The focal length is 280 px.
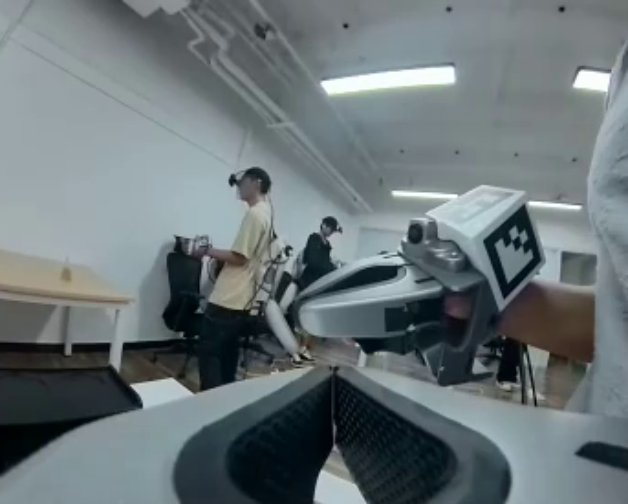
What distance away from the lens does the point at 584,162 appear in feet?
10.362

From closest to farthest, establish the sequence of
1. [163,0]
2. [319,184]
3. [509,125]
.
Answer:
1. [163,0]
2. [509,125]
3. [319,184]

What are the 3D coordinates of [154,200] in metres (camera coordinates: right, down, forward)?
(-1.443, -0.449, 2.307)

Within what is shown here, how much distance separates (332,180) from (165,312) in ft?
10.471

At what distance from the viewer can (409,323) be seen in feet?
0.584

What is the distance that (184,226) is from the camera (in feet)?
8.581

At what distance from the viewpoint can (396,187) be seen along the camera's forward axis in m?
5.314

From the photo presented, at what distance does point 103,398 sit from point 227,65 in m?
2.526

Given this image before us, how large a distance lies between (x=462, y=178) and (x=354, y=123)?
2.512m

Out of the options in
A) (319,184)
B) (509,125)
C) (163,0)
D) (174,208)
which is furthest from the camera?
(319,184)

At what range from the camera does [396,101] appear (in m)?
3.275

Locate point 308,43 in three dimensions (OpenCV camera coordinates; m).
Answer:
(-0.087, -2.274, 2.562)

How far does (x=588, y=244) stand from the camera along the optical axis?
3947 mm

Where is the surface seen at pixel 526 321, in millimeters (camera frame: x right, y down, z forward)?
(178, 62, 195)

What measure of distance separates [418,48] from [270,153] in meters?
2.202

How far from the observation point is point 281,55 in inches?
106.74

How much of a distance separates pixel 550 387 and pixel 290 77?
4982mm

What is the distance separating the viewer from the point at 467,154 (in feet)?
13.540

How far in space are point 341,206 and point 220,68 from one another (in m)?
3.745

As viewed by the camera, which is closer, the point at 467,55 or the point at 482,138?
the point at 467,55

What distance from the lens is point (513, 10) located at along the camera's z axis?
150.1 centimetres

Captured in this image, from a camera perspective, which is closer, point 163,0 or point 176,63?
point 163,0
